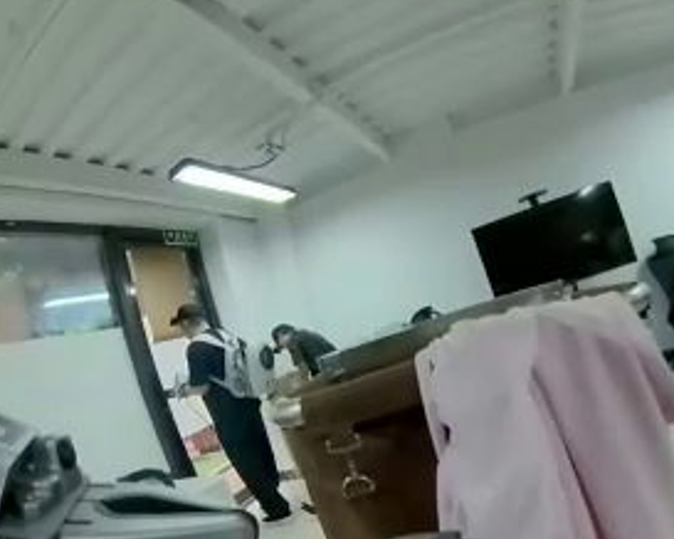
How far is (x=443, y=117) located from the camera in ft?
11.305

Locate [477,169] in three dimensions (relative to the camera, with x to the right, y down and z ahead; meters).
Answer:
(1.251, -0.967, 3.289)

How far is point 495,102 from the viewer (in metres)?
3.211

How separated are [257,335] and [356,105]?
227.2 centimetres

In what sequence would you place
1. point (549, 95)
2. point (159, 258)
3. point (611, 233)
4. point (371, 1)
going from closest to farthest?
1. point (371, 1)
2. point (611, 233)
3. point (549, 95)
4. point (159, 258)

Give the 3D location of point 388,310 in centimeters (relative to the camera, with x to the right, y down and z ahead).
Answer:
(50.1, 39.8, 368.3)

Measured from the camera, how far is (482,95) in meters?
3.153

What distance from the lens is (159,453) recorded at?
110.53 inches

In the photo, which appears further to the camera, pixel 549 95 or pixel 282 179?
pixel 282 179

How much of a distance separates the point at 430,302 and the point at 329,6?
8.257ft

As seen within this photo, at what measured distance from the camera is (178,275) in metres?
3.623

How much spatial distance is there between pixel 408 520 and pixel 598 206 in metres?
2.971

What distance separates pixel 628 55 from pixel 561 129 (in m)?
1.004

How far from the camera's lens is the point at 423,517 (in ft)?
0.930

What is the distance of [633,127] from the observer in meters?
2.578

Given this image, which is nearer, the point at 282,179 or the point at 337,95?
the point at 337,95

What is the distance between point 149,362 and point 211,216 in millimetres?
1495

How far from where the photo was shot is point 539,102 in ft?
9.888

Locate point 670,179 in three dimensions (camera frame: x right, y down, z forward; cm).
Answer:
(278.2, -93.9, 240.2)

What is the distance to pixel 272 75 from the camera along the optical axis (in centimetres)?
222.8

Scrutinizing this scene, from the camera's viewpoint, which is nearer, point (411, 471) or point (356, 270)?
point (411, 471)

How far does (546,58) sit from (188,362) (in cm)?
360.0

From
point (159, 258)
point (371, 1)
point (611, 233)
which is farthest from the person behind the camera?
point (159, 258)
